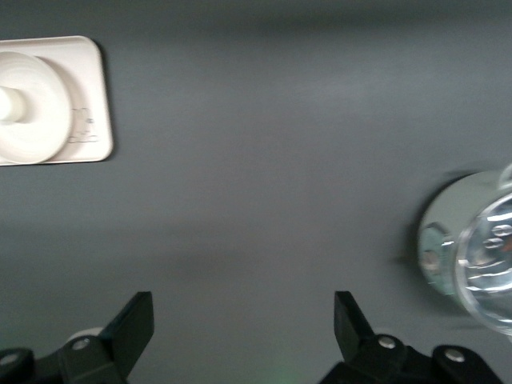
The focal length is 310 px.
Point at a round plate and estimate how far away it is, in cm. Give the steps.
Pixel: (33, 139)
Opposite edges: (35, 162), (36, 58)
Apparent size = √((36 − 35)² + (162 − 58)²) = 104 px
Physical size ≈ 19.0 cm
Distance from the camera = focal length × physical size / apparent size = 310 × 19.0 / 104 = 56.6 cm
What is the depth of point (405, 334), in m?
0.636
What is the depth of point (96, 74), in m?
0.554
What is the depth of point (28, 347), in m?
0.679
